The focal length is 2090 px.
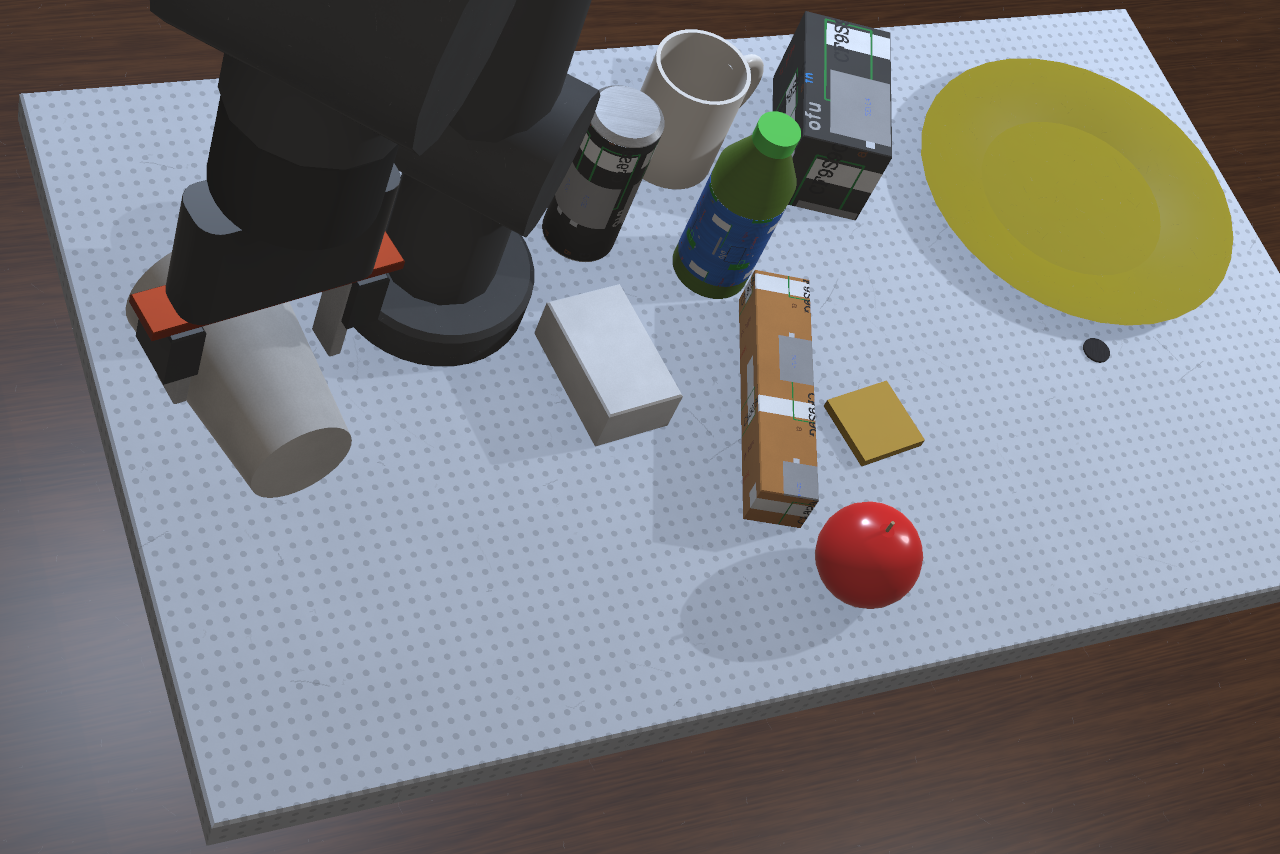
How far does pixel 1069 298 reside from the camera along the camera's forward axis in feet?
5.142

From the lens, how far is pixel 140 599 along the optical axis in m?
2.233

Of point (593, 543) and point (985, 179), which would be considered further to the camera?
point (985, 179)

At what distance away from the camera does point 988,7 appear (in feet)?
10.302

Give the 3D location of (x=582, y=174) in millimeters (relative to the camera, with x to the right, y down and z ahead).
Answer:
(-39, -169, 1401)

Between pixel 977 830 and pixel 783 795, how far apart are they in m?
0.232

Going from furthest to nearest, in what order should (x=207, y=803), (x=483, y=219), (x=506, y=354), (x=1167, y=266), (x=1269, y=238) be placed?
(x=1269, y=238), (x=1167, y=266), (x=506, y=354), (x=483, y=219), (x=207, y=803)

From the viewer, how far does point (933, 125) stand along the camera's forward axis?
162.5cm

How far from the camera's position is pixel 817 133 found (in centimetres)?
150.0

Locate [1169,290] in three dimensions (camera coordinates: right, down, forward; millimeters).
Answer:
(406, -105, 1603)

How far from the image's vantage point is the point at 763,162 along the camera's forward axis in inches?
54.66

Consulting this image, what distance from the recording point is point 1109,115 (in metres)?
1.696

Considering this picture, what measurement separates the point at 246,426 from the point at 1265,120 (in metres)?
2.544

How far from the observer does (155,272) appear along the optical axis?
3.176 ft

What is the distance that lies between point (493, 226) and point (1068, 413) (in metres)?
0.469

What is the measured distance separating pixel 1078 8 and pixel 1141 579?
1.919 metres

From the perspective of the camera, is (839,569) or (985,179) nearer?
(839,569)

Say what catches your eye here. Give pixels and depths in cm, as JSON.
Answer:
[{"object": "can", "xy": [604, 175], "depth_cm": 139.2}, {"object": "block", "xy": [607, 364], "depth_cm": 138.2}]
